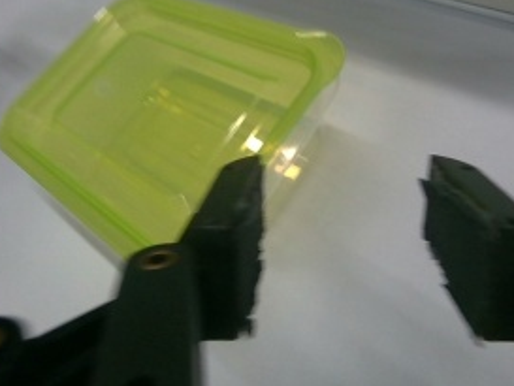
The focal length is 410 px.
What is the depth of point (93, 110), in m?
0.216
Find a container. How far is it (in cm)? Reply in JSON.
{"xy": [189, 85], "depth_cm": 21.3}
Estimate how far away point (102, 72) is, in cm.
22.0
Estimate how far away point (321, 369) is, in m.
0.153
